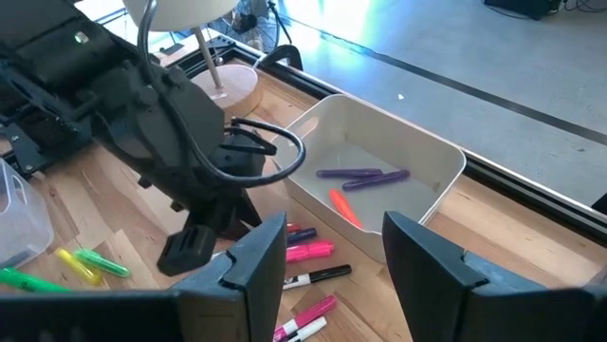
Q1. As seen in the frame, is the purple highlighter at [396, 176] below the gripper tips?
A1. no

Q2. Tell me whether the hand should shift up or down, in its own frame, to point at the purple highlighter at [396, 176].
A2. down

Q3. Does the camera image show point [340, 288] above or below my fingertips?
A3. below

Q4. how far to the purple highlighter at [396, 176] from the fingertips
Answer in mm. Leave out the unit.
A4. 314

